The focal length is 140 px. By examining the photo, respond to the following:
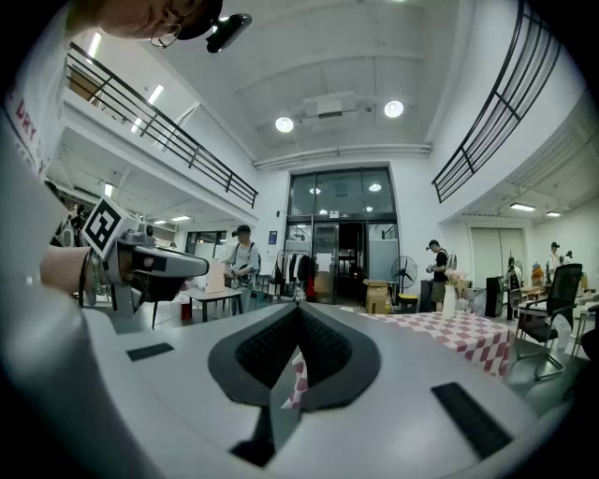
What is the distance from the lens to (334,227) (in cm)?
425.2

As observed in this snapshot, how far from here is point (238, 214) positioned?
4201mm

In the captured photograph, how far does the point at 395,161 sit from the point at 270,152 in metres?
4.511

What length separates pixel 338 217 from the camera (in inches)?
166.36

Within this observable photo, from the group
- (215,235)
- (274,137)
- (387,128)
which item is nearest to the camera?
(387,128)

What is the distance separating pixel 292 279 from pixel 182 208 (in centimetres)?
401.7

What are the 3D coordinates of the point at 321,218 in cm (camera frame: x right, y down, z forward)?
(65.7, -54.1, 438.8)

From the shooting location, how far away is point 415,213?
3308 millimetres

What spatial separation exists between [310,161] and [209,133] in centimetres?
333.4

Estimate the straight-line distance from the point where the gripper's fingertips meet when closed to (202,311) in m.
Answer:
1.579

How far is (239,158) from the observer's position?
4.202 m

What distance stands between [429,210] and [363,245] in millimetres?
2187

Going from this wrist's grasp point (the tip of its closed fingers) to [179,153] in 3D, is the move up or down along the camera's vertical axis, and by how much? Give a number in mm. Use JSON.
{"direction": "up", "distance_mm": 1874}

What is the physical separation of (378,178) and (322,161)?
6.565 feet

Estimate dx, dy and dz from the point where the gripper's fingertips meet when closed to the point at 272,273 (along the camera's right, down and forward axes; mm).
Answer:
(-835, 1104, 4068)

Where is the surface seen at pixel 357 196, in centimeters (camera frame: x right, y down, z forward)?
(183.1, -125.7, 433.0)

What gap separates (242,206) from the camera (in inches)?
171.15

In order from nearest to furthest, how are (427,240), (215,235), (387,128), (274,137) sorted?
(427,240) → (387,128) → (274,137) → (215,235)

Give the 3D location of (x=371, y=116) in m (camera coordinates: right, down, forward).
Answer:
(2.068, -3.501, 3.166)

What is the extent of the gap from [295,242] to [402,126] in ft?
16.922

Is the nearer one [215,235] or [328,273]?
[328,273]

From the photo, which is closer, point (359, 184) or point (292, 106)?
point (292, 106)

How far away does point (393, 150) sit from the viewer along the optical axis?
360.4cm

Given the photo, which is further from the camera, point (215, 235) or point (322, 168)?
point (215, 235)

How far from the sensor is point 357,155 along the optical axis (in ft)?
13.886

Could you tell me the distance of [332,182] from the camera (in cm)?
471.6

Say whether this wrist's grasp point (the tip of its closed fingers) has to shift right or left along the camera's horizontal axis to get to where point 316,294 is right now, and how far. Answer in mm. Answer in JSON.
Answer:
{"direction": "right", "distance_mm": 485}
